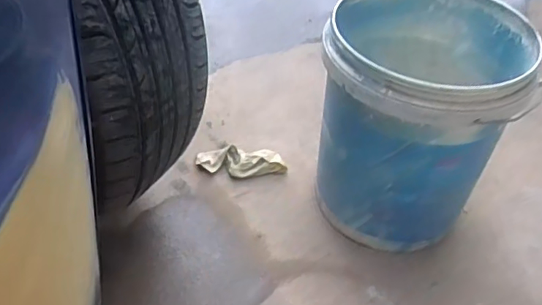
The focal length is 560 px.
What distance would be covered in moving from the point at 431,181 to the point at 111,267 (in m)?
0.522

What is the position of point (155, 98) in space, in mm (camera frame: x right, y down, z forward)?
(-142, -67, 679)

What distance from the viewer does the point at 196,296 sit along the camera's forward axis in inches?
34.04

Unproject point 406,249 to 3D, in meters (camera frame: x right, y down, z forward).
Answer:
(0.231, 0.165, 0.955)

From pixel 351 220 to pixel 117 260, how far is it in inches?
15.71

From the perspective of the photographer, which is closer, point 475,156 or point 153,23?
point 153,23

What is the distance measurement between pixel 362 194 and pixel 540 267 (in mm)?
343

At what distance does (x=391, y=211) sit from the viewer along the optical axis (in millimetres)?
896

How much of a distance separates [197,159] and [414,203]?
42.6cm

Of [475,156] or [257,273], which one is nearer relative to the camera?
[475,156]

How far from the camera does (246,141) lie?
1.158 metres

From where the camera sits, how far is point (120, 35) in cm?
60.8

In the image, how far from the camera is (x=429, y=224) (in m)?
0.932

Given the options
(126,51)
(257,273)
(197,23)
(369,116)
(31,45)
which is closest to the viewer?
(31,45)

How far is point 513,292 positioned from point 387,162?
33.8cm

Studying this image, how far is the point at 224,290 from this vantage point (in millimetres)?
889

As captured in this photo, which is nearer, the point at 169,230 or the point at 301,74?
the point at 169,230

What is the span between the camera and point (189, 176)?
3.495 ft

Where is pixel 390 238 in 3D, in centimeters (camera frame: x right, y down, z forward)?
(20.2, 14.4, 94.2)

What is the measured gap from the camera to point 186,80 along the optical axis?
727 millimetres

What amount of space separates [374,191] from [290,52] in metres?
0.613

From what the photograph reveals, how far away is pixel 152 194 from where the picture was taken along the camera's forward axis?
1031 mm

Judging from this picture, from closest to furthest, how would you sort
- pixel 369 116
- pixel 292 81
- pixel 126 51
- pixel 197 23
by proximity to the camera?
pixel 126 51, pixel 197 23, pixel 369 116, pixel 292 81
